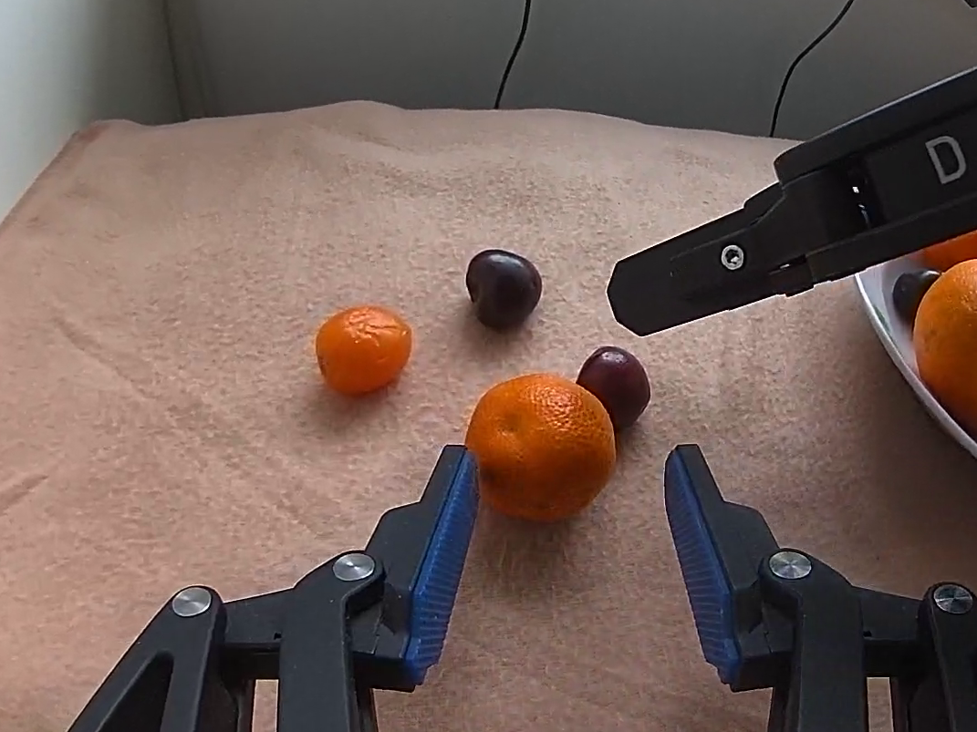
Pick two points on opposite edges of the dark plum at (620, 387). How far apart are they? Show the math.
Physical size ~ 2.2 cm
Edge pixels: (592, 353), (641, 413)
Apparent size = sqrt((641 - 592)**2 + (413 - 353)**2) = 77 px
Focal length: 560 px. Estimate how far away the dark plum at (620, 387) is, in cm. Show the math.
Distance = focal length * physical size / apparent size = 560 * 2.2 / 77 = 16.0 cm
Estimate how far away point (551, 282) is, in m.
0.20
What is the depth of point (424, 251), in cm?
19.5
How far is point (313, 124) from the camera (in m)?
0.24
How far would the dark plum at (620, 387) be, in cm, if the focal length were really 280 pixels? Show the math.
Distance = focal length * physical size / apparent size = 280 * 2.2 / 77 = 8.0 cm
